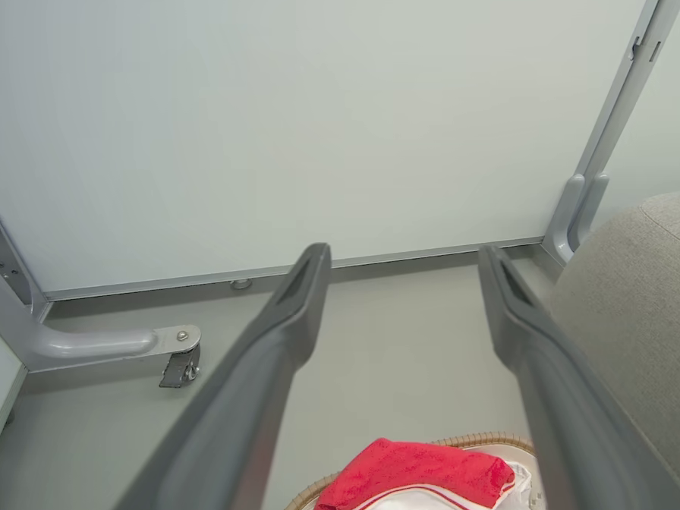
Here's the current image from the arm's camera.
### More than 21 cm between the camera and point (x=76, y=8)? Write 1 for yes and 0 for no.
1

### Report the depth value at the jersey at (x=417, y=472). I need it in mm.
That's 344 mm.

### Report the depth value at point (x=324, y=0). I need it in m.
Close to 0.427 m.

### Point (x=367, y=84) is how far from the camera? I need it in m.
0.500 m from the camera.

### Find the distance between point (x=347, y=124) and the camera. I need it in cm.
That's 53.1 cm.

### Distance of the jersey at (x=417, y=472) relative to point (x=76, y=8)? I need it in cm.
Looks like 58.0 cm.

